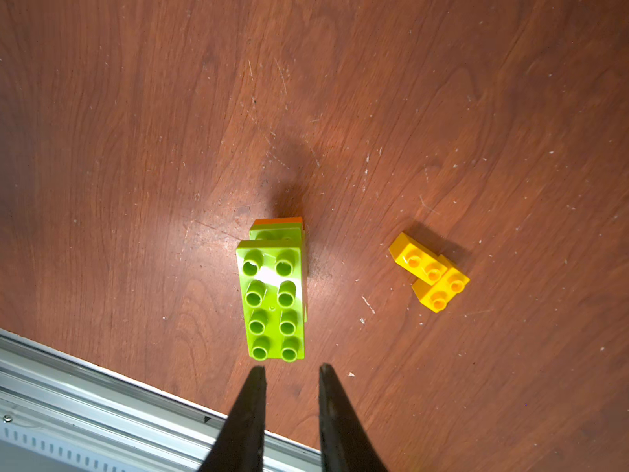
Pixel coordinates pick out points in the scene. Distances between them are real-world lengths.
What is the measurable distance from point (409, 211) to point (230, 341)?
0.184 m

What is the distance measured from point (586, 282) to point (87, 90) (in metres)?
0.378

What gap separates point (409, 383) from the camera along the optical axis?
0.250 metres

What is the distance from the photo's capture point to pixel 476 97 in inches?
6.60

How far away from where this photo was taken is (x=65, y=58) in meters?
0.159

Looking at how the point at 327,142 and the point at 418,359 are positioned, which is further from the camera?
the point at 418,359

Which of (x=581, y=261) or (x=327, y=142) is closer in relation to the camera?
(x=327, y=142)

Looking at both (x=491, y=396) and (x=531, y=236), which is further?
(x=491, y=396)

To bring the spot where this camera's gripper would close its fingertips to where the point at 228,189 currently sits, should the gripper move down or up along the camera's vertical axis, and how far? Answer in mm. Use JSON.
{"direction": "up", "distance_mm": 80}

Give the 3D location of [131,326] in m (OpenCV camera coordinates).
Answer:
(-0.172, 0.079, 0.235)

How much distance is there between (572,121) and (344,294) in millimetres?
178

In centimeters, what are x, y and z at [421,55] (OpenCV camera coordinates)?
(6.2, -9.9, 15.9)

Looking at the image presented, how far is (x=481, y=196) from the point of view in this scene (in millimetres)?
189

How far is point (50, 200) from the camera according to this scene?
19.3cm

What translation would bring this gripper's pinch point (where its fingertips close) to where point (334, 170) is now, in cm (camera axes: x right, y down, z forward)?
(2.0, -9.1, 8.7)

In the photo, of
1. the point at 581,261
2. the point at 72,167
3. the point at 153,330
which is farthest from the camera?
the point at 153,330

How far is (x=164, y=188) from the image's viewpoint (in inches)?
7.42

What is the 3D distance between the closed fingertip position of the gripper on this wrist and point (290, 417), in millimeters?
213

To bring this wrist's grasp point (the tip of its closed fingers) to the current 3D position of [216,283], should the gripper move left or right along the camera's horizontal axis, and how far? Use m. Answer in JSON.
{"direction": "left", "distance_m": 0.076}

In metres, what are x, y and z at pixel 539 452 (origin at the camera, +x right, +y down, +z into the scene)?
(0.217, 0.197, 0.279)

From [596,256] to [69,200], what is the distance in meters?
0.395

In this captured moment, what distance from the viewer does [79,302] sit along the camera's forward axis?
0.227 metres

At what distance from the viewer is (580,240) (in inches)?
7.89

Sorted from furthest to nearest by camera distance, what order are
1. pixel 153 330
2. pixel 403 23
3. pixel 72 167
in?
pixel 153 330, pixel 72 167, pixel 403 23

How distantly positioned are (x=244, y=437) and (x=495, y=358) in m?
0.248

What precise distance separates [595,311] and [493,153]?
150 mm

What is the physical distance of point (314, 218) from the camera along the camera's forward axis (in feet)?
0.640
